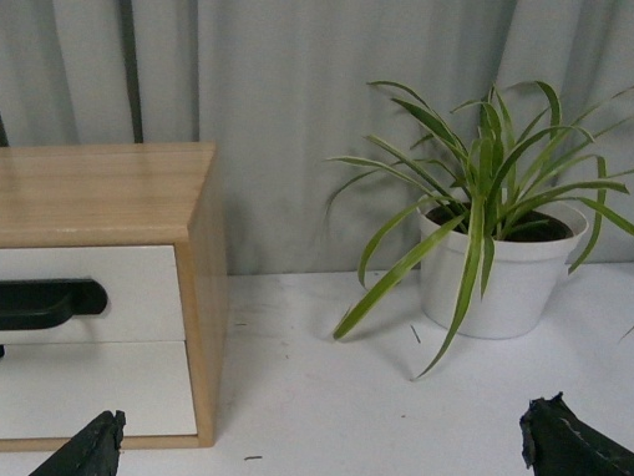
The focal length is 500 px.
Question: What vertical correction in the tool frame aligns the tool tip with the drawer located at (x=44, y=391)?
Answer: Down 19.3 cm

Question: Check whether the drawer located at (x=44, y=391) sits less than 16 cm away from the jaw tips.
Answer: No

